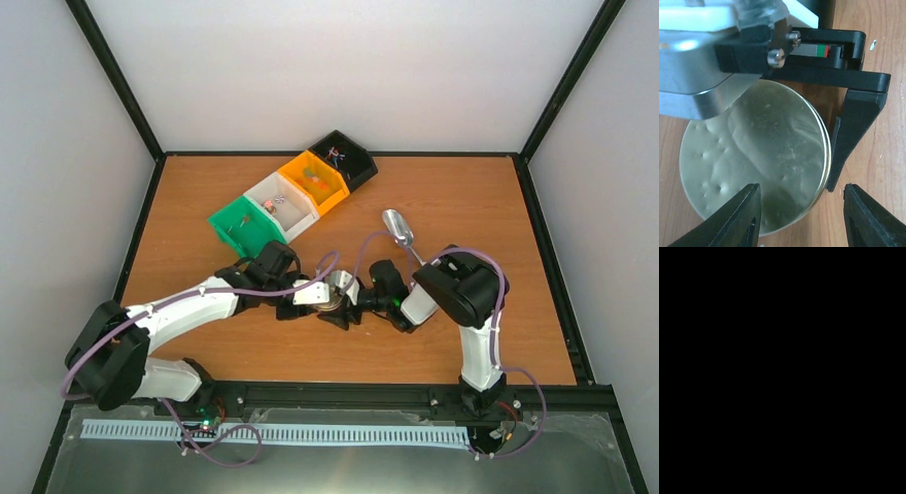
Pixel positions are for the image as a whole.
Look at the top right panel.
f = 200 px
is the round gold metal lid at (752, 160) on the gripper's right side no
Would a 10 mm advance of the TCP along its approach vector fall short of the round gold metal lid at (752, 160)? yes
